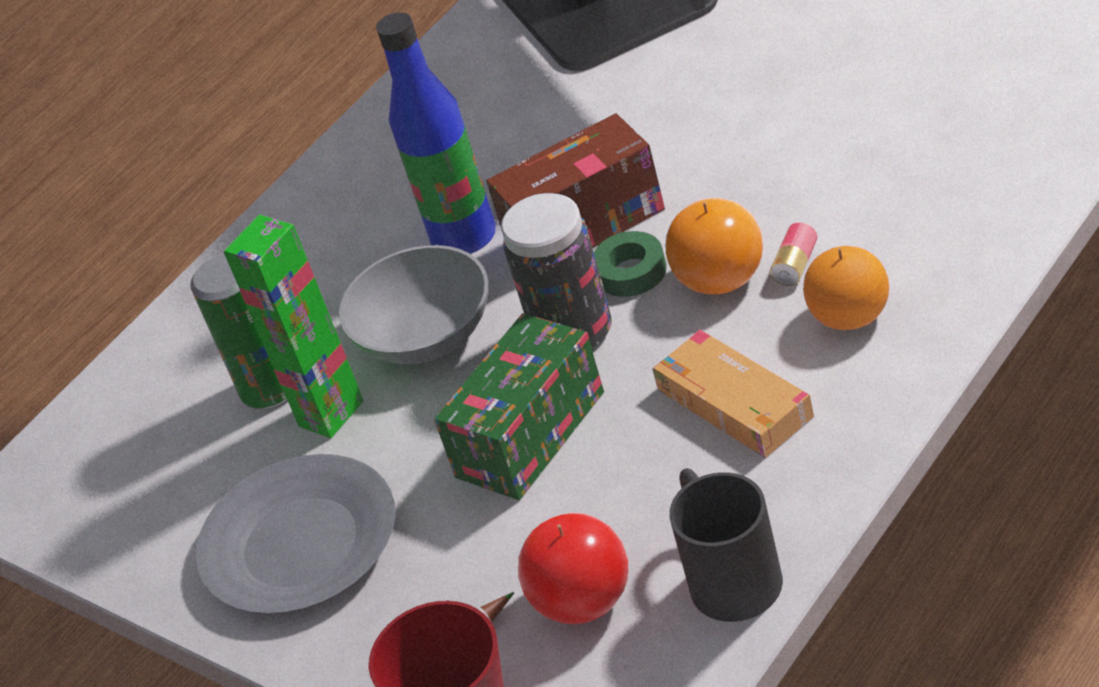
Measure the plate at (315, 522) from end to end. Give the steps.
Real span ≈ 16.0 cm
Opposite edges: (202, 580), (388, 486)
Apparent span = √((388 − 202)² + (580 − 486)²) = 208 px
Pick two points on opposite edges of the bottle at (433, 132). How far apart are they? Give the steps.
Real span ≈ 5.8 cm
Opposite edges: (397, 145), (463, 123)
Apparent span = √((463 − 397)² + (145 − 123)²) = 70 px
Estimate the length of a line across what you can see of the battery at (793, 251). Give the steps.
Real span ≈ 5.5 cm
Opposite edges: (780, 283), (806, 224)
Apparent span = √((806 − 780)² + (283 − 224)²) = 64 px
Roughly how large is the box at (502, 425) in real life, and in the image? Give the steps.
Real span ≈ 14.7 cm
Opposite edges: (461, 479), (577, 330)
Apparent span = √((577 − 461)² + (479 − 330)²) = 189 px
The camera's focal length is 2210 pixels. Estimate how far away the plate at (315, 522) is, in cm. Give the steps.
Distance from the camera = focal length × real span / apparent span = 2210 × 16.0 / 208 = 170.0 cm
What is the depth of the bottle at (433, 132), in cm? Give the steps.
Distance from the camera = focal length × real span / apparent span = 2210 × 5.8 / 70 = 183.1 cm
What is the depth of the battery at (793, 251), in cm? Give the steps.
Distance from the camera = focal length × real span / apparent span = 2210 × 5.5 / 64 = 189.9 cm
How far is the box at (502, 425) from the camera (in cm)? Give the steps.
Distance from the camera = focal length × real span / apparent span = 2210 × 14.7 / 189 = 171.9 cm
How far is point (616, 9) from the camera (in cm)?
212.4
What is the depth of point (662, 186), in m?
1.935
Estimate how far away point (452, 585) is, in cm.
165.6
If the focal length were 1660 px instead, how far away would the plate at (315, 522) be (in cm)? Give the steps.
Distance from the camera = focal length × real span / apparent span = 1660 × 16.0 / 208 = 127.7 cm
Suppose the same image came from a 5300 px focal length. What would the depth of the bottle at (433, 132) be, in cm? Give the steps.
Distance from the camera = focal length × real span / apparent span = 5300 × 5.8 / 70 = 439.1 cm
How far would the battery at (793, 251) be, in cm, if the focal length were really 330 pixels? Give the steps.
Distance from the camera = focal length × real span / apparent span = 330 × 5.5 / 64 = 28.4 cm
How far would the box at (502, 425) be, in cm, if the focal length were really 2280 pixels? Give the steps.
Distance from the camera = focal length × real span / apparent span = 2280 × 14.7 / 189 = 177.3 cm
